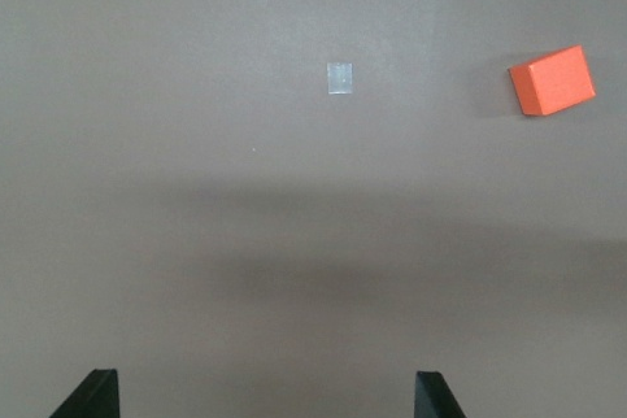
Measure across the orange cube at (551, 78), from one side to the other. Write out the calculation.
True span ≈ 5.2 cm
Edges: (544, 55), (562, 109)
Span in the image = sqrt((562 - 544)^2 + (109 - 55)^2) = 57 px
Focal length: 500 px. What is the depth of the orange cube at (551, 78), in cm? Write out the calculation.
Depth = focal length * true span / span in the image = 500 * 5.2 / 57 = 45.6 cm
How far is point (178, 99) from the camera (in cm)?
51.6
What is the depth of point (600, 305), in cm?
53.2
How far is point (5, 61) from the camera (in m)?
0.518
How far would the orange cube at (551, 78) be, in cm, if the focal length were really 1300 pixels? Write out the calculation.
Depth = focal length * true span / span in the image = 1300 * 5.2 / 57 = 118.6 cm
